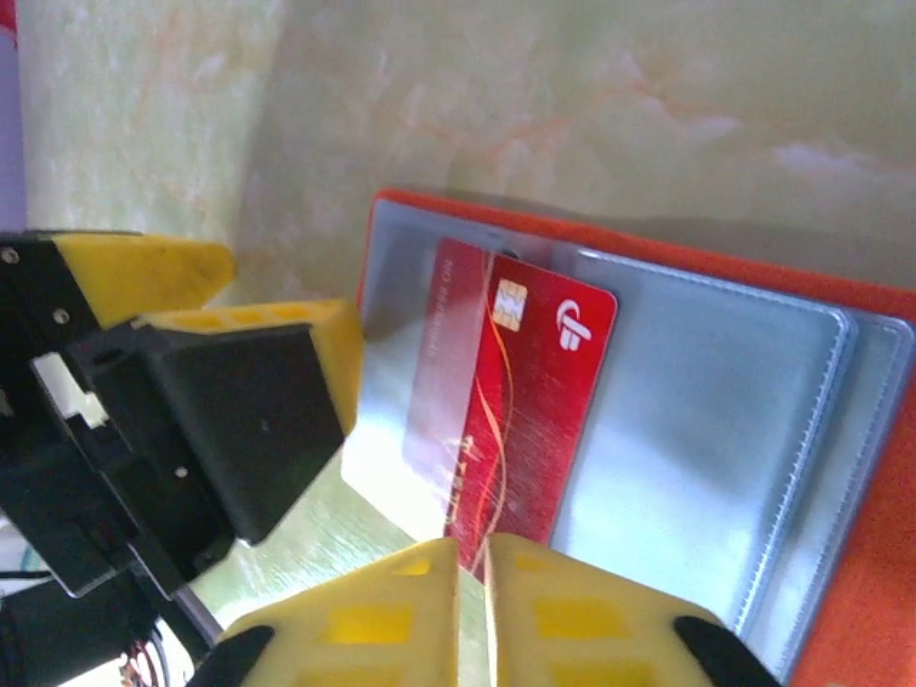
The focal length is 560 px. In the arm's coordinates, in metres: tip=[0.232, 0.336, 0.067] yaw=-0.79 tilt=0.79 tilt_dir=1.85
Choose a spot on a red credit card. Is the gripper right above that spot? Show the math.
Red credit card: pixel (523, 401)
Spot straight below the gripper: (609, 485)
Error right in the picture ≈ -0.024 m
Error up in the picture ≈ 0.017 m
Picture right, in the arm's axes = (cos(yaw), sin(yaw)) = (cos(-0.79), sin(-0.79)) = (0.704, -0.710)
Picture up, in the arm's axes = (-sin(yaw), cos(yaw)) = (0.710, 0.704)
Move = error right × picture right + error up × picture up = -0.024 × (0.704, -0.710) + 0.017 × (0.710, 0.704) = (-0.005, 0.029) m
Goal = tip + move = (0.232, 0.336) + (-0.005, 0.029) = (0.227, 0.365) m
Length of the move = √((-0.005)² + 0.029²) = 0.029 m
Lined up (within 0.02 m)? 0.029 ≥ 0.02, so no
